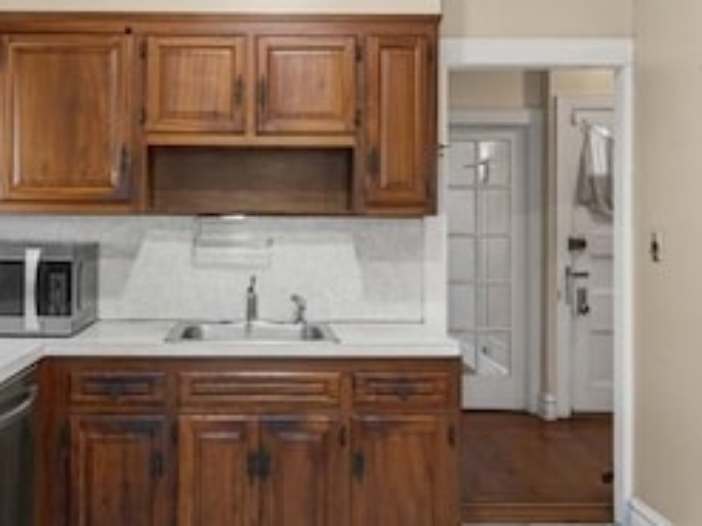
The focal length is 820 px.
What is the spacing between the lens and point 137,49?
319 cm

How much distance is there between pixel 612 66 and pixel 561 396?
2719 millimetres

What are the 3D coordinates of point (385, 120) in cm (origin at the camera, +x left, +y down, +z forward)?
(-12, -58, 332)

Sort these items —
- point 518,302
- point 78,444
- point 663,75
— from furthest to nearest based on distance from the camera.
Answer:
point 518,302 > point 663,75 > point 78,444

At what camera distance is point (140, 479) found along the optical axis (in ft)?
9.76

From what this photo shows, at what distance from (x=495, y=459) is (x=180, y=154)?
260 centimetres

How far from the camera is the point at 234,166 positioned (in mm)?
3514

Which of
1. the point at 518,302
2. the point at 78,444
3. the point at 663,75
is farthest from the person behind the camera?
the point at 518,302

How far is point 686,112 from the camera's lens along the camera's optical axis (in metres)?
3.36

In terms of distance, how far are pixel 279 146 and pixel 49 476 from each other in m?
1.55

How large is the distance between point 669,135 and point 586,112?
2.38m

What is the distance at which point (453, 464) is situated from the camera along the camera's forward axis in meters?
3.10

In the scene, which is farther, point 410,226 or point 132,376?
point 410,226

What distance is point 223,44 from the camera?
323 centimetres

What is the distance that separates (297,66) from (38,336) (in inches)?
57.8

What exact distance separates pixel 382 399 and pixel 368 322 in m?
0.66

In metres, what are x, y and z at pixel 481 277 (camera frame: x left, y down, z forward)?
(-0.90, 0.09, 6.00)

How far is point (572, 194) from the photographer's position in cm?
579

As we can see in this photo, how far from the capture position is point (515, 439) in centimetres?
530

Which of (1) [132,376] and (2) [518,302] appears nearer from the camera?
(1) [132,376]

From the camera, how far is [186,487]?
2993mm

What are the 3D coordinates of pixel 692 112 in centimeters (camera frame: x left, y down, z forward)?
(-130, -59, 332)

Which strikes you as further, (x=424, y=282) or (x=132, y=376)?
(x=424, y=282)
